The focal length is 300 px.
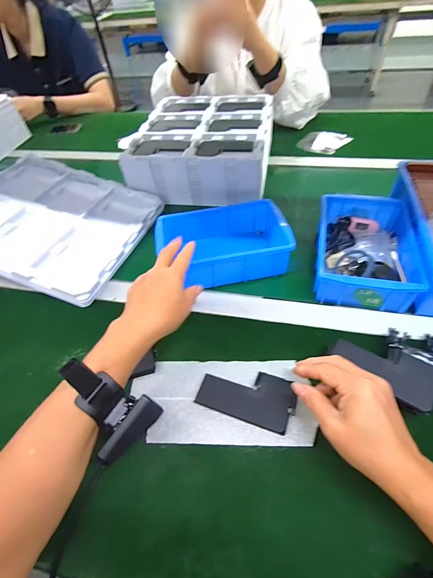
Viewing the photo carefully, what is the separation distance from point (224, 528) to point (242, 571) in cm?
3.4

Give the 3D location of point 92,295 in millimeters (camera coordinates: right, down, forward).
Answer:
(-193, 10, 465)

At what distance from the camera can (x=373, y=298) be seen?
1.355 ft

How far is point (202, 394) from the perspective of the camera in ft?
1.186

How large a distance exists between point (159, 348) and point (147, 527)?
190mm

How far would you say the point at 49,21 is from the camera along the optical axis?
0.977 m

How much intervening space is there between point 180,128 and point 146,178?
6.03 inches

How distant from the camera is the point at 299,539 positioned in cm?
27.6

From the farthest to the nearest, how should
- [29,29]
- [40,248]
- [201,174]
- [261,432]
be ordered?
[29,29]
[201,174]
[40,248]
[261,432]

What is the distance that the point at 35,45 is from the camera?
1.002m

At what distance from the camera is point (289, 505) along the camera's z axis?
291 mm

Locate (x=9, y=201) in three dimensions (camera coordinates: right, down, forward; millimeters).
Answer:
(-386, -164, 559)

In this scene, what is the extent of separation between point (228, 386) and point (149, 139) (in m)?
0.544

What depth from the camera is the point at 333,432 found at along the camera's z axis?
0.868ft

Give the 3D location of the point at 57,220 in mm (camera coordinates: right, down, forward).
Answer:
(-284, -123, 536)

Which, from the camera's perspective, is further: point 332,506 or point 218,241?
point 218,241

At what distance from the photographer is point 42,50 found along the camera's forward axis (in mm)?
1018

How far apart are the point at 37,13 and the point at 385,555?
150.0 centimetres

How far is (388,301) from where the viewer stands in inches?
16.14

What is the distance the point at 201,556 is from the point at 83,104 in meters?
1.255

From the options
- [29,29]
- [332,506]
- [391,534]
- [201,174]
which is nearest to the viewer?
[391,534]

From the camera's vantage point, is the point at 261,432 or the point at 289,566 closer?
the point at 289,566
